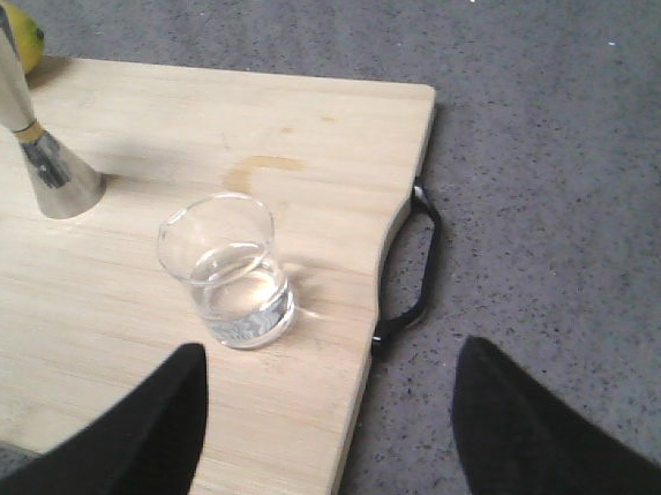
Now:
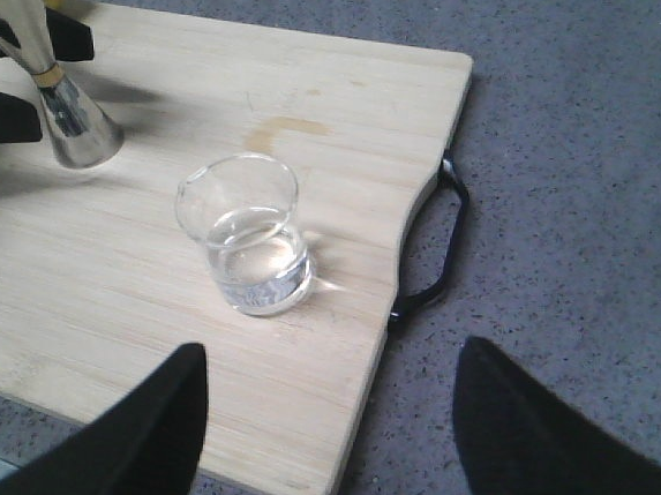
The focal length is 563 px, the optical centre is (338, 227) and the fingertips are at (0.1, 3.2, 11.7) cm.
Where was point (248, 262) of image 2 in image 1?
[231, 297]
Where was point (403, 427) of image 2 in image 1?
[392, 449]
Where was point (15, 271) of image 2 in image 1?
[5, 322]
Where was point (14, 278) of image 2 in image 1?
[4, 328]
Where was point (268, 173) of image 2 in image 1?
[244, 210]
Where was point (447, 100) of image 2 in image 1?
[414, 130]
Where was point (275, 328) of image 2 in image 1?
[261, 360]
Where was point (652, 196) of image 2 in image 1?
[614, 208]
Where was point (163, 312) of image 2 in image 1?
[151, 351]
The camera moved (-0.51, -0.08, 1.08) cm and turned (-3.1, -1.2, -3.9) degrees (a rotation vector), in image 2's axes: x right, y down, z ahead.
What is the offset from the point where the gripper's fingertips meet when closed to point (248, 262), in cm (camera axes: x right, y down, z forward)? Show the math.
Match in image 1: (231, 297)
Lens distortion: small
Corrected for the turn = (231, 297) rotated by (3.1, 1.2, 3.9) degrees = (240, 259)
Disparity in x = 240 − 248 = -8 px, too small to triangulate
Estimated depth ≈ 23.6 cm
Right of the camera = (x − centre x) × depth / focal length = (248 − 338) × 23.6 / 563 = -3.8 cm
Down from the camera = (y − centre y) × depth / focal length = (262 − 227) × 23.6 / 563 = 1.5 cm
Offset = (right, down, depth) − fingertips = (-3.8, 1.5, 23.6) − (0.1, 3.2, 11.7) = (-3.9, -1.7, 11.9) cm
If I closed now, would that point be between the fingertips? no
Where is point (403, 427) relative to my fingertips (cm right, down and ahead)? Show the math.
Match in image 1: (392, 449)
Lens distortion: small
Corrected for the turn = (392, 449) rotated by (3.1, 1.2, 3.9) degrees = (389, 418)
Disparity in x = 389 − 403 = -14 px
Pixels from centre = 389 − 338 = 51 px
Depth = (focal length × move right − pixels from centre × move ahead) / disparity = (563 × (-0.51) − 51 × 1.08) / (-14) = (-287.13 − 55.08) / (-14) = -342.21 / (-14) = 24.4 cm
Right of the camera = (x − centre x) × depth / focal length = (403 − 338) × 24.4 / 563 = 2.8 cm
Down from the camera = (y − centre y) × depth / focal length = (427 − 227) × 24.4 / 563 = 8.7 cm
Offset = (right, down, depth) − fingertips = (2.8, 8.7, 24.4) − (0.1, 3.2, 11.7) = (2.7, 5.5, 12.7) cm
If I closed now, would that point be between the fingertips? no
